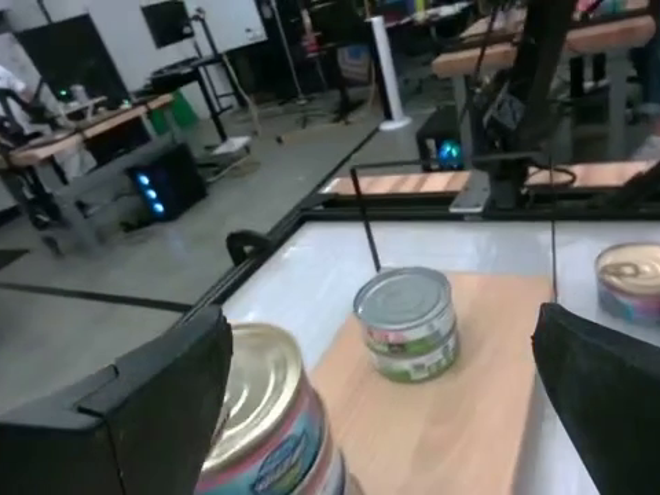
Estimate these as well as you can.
[request] What's the camera depth reading for the point at <554, 48> (m)? Roughly is fine.
[reply] Its depth is about 0.5 m.
[request] What's the camera depth reading for the point at <466, 216> (m)? Roughly is fine.
[reply] Its depth is about 0.7 m.
[request] What's the camera depth reading for the point at <7, 52> (m)? Roughly is fine.
[reply] Its depth is about 4.1 m.
[request] What's the camera depth reading for the point at <87, 242> (m)? Roughly is fine.
[reply] Its depth is about 3.9 m.
[request] What's the camera depth reading for the point at <468, 344> (m)? Roughly is fine.
[reply] Its depth is about 0.4 m.
[request] What's the camera depth reading for the point at <239, 25> (m)? Roughly is fine.
[reply] Its depth is about 4.8 m.
[request] How distant is the point at <466, 216> from the point at <319, 83> (m)? Roughly is fine.
[reply] It comes to 5.1 m.
[request] what is distance of the point at <319, 83> to the camera
I need it in m. Roughly is fine.
[reply] It's about 5.4 m away.
